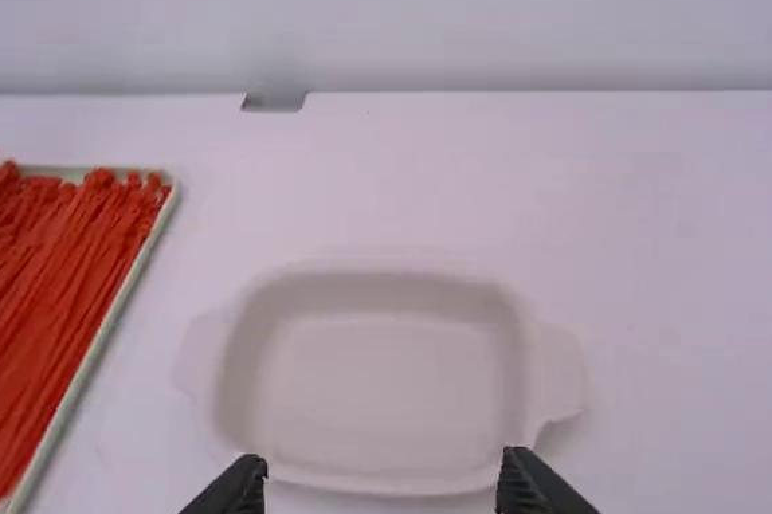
Measured along the approach axis, the fingertips are short of the white dish at [381, 376] by 21 centimetres.
